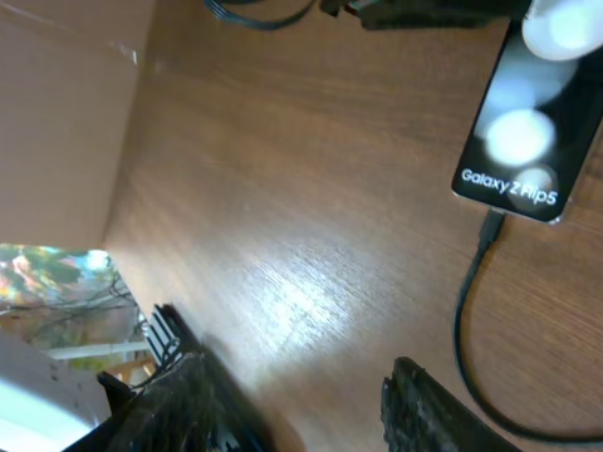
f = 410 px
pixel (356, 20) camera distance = 364 mm
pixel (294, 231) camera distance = 397 mm
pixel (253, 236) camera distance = 448 mm
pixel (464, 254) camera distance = 269 mm
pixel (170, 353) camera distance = 523 mm
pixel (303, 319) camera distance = 376 mm
